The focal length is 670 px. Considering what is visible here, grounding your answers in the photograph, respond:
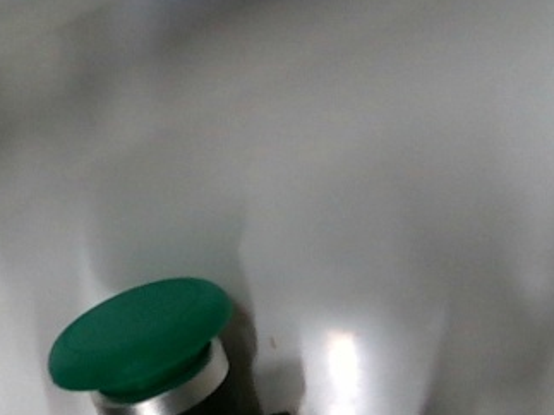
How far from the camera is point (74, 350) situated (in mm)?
127

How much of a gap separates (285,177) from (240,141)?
0.012 metres

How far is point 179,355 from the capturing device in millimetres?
122

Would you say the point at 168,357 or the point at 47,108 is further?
the point at 47,108

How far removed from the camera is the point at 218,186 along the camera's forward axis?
0.145 meters

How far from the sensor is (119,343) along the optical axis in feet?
0.411

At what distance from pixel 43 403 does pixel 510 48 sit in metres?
0.136

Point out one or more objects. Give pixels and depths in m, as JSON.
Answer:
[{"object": "drawer floor", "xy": [534, 105], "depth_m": 0.133}, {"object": "button", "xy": [160, 362], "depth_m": 0.121}]

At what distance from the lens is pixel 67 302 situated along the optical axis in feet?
0.513

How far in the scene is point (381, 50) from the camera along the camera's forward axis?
0.134 m

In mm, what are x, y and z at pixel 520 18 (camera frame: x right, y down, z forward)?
(46, -36, 130)

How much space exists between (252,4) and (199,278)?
58 millimetres

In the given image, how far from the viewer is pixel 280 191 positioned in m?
0.143

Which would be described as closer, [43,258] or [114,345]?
[114,345]

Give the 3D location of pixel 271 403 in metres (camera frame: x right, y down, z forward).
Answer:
(-0.001, 0.047, 0.156)

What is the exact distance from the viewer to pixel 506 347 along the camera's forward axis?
14.6 cm
